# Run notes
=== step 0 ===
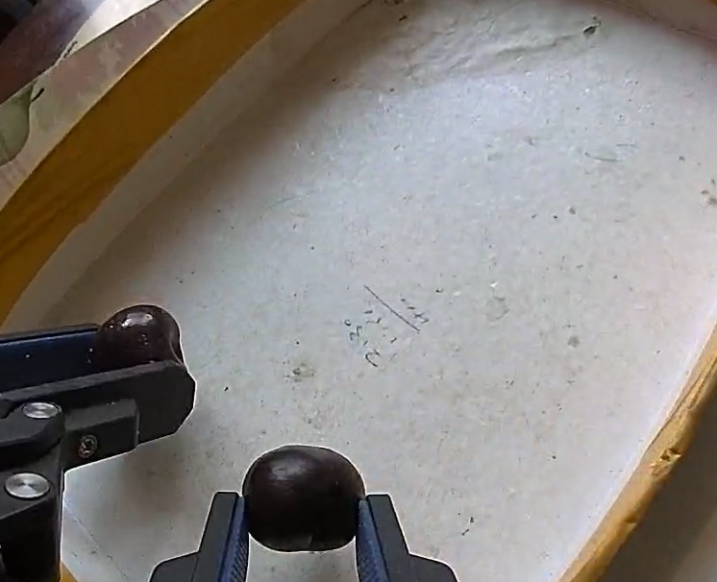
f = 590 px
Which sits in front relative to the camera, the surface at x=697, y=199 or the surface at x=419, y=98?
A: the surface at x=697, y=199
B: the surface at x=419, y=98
A

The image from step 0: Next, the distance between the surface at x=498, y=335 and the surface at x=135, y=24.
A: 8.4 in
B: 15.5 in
A

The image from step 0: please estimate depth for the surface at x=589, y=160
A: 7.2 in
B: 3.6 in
A

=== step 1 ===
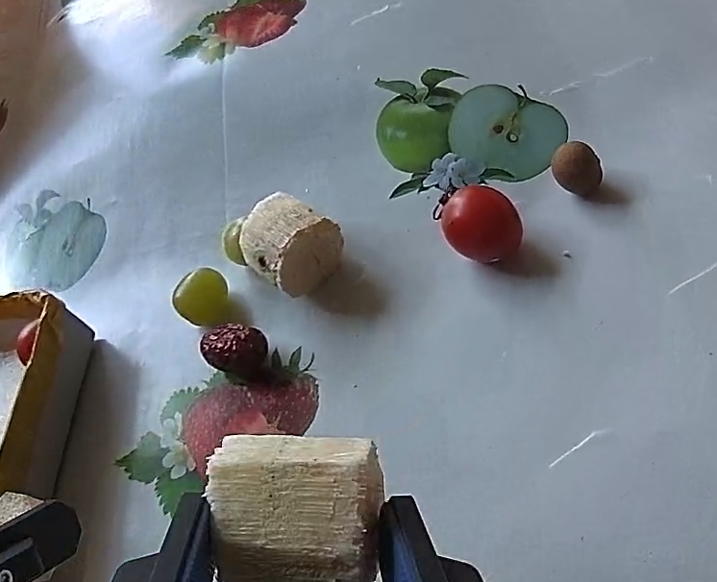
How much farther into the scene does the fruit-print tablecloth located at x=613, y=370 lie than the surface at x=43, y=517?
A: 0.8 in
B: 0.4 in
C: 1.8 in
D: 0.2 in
C

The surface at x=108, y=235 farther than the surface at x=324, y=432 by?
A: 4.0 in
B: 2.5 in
A

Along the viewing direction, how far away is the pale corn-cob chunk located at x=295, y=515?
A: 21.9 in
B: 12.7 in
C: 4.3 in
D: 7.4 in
C

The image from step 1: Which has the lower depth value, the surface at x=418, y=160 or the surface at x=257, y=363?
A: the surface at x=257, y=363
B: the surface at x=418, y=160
A

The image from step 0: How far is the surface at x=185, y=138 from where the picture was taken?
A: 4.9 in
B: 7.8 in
B

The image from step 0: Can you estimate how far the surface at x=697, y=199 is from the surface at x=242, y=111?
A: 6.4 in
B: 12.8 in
A

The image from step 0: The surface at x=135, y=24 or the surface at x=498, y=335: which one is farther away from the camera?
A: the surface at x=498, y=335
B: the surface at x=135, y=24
B

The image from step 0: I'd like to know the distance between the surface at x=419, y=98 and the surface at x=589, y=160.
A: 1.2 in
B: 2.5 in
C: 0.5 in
B

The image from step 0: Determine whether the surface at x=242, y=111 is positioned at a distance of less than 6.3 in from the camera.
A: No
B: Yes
A

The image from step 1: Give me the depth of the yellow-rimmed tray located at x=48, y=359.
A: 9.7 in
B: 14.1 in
A

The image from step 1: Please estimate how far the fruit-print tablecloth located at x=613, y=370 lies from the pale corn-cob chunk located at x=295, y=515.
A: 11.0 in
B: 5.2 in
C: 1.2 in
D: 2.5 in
B

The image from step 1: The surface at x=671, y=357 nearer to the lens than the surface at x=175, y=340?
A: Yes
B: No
A

